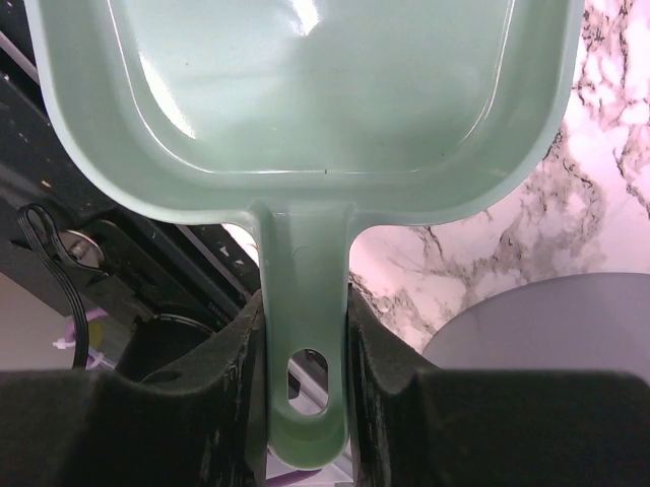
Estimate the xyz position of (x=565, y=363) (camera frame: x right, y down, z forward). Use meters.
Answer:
(0.110, 0.055, 0.182)

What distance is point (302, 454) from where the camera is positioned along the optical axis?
0.396ft

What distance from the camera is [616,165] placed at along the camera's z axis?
0.542ft

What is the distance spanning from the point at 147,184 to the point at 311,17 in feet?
0.24

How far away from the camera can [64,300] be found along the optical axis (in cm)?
27.2

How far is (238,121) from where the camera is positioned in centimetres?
13.6

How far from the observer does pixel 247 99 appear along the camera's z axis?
5.27 inches

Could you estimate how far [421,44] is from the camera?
126mm

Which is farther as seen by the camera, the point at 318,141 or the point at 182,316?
the point at 182,316

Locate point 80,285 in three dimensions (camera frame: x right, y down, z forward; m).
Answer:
(-0.158, 0.026, 0.253)

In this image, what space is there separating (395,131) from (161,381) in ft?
0.35

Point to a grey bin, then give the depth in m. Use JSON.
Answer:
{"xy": [548, 324], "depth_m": 0.199}

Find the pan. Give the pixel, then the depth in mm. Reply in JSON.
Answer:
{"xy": [304, 91], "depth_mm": 134}

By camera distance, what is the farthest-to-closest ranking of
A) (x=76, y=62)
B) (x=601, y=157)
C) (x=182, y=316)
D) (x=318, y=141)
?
(x=182, y=316), (x=601, y=157), (x=318, y=141), (x=76, y=62)

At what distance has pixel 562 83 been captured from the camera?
102 millimetres

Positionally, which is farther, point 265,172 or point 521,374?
point 265,172

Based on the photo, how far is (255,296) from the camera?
0.13 meters

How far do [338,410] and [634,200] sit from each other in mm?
160

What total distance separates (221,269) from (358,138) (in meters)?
0.15
